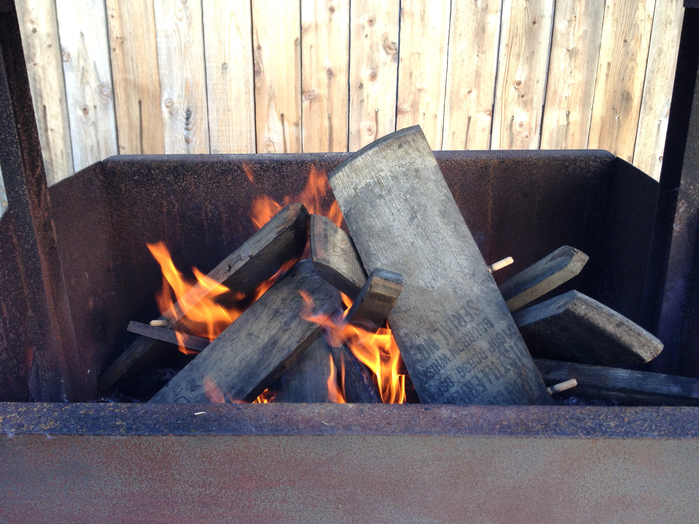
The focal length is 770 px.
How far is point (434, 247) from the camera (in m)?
1.169
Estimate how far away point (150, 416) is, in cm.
92.4
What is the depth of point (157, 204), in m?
1.466
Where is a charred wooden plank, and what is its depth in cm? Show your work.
Position in the image: (436, 277)
Edges: (369, 144), (497, 402)
Apparent size = √((497 − 369)² + (402 − 144)²) = 288 px
Real size ≈ 43.0 cm
Depth = focal length × real size / apparent size = 770 × 43.0 / 288 = 115.0 cm
